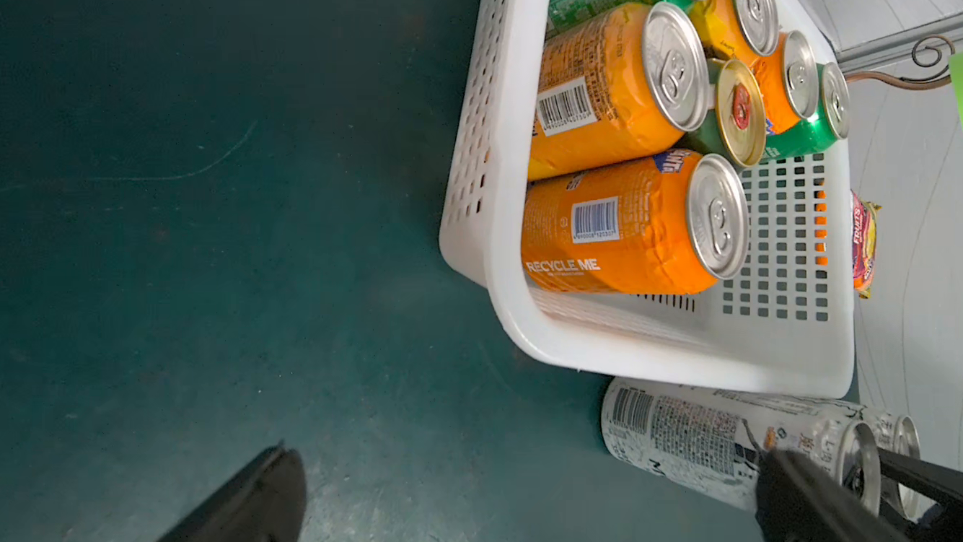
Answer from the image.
Tell me whether the jaws would still fall short of the orange can at pixel 643,227 once pushed 6 centimeters along their axis. (Y/N) Answer: Y
lateral delta fingertips to the orange can at pixel 643,227
Give it in cm. No need to be exact. Use a full sentence. Answer: The lateral move that lines the hand up with the orange can at pixel 643,227 is 5 centimeters right.
Would a move to the left bring the gripper in line with the white perforated basket at pixel 758,335? (Y/N) Answer: N
Quick check: fingertips to the white perforated basket at pixel 758,335, along the approach axis, how far? Give it in cm. No need to be exact. Use a full sentence. Answer: The along-axis distance from the fingertips to the white perforated basket at pixel 758,335 works out to 24 centimeters.
